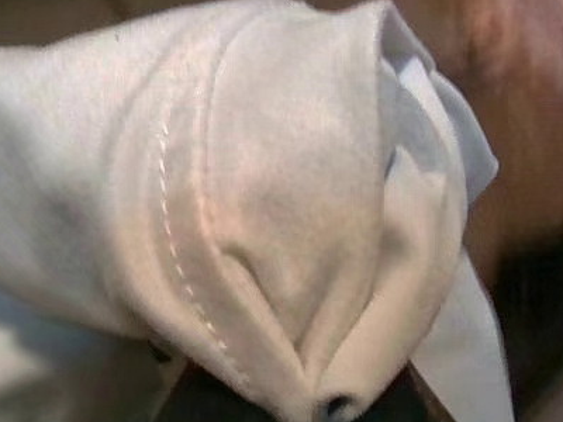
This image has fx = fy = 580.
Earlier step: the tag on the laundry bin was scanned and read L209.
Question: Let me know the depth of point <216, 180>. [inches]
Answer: It's about 2.5 in away.

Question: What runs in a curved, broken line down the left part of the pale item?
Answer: A line of white stitching

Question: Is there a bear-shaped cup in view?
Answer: No, there isn't.

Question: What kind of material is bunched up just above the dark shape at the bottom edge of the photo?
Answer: Fabric

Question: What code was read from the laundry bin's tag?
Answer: L209

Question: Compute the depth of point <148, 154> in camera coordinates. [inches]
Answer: Roughly 2.6 in.

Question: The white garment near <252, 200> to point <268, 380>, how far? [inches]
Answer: Estimated: 0.8 in.

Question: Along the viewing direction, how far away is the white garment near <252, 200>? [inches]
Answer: 2.5 in from the camera.

